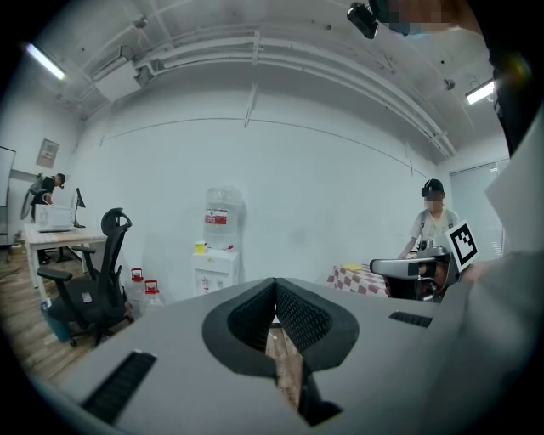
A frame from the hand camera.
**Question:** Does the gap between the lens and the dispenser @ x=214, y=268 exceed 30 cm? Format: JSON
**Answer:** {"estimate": true}

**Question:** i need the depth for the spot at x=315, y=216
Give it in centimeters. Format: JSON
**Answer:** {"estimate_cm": 116.4}

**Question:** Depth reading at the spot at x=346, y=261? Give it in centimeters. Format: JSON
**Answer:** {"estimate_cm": 118.3}

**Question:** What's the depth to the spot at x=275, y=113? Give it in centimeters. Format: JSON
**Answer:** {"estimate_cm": 117.0}

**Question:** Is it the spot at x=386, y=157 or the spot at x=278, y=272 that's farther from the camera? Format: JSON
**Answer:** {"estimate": "spot at x=386, y=157"}

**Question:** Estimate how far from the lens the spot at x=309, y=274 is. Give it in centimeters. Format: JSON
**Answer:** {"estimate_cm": 114.3}

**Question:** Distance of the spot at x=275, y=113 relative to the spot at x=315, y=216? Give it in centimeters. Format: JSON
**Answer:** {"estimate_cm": 117.9}

